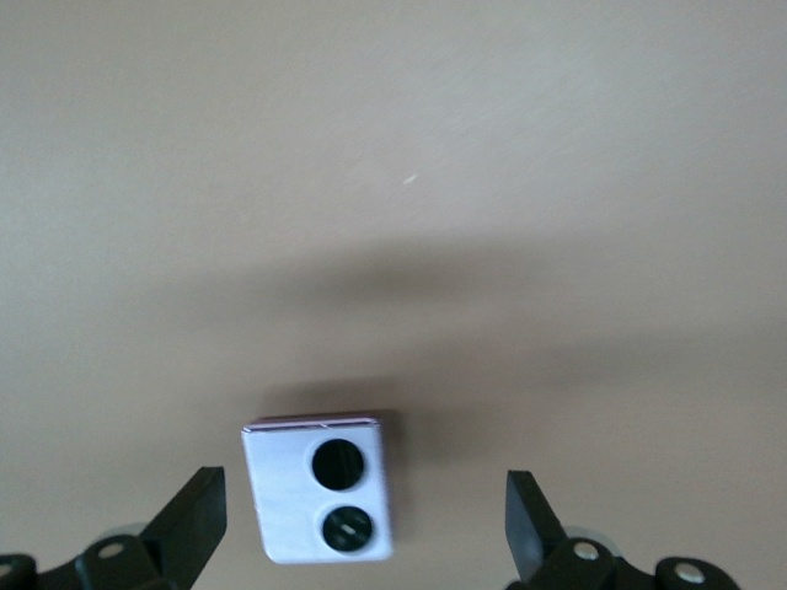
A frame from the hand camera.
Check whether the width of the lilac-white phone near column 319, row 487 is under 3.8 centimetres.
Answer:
No.
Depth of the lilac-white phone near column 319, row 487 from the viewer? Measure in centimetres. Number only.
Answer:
26.1
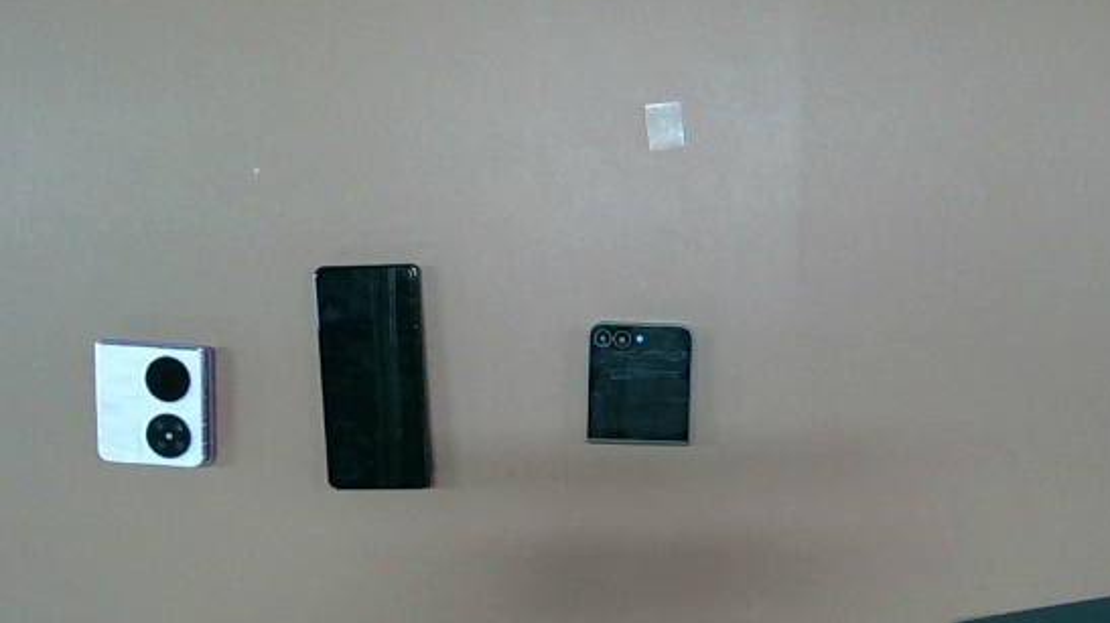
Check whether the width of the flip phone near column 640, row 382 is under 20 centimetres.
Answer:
Yes.
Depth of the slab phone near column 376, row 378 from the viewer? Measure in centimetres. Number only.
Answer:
54.7
